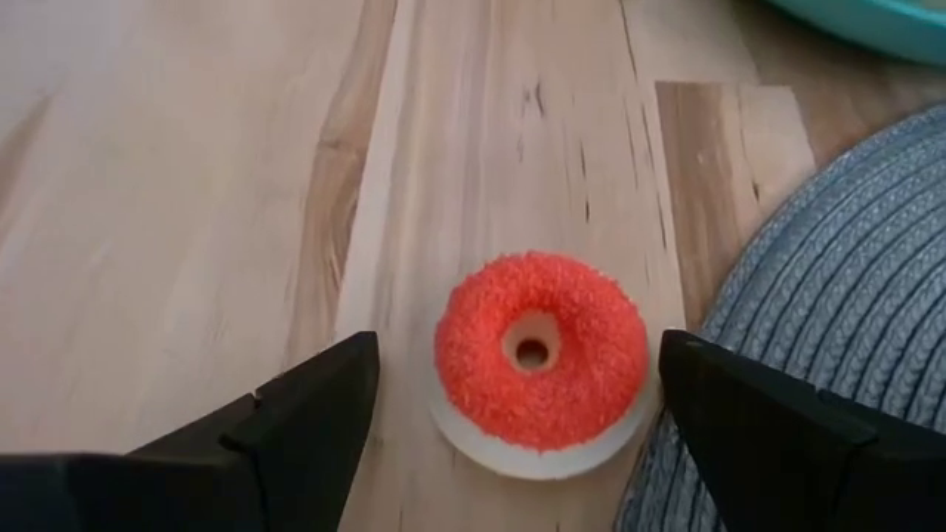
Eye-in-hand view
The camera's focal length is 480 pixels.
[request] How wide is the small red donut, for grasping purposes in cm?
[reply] 4.2 cm
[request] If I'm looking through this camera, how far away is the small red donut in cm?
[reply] 10.4 cm
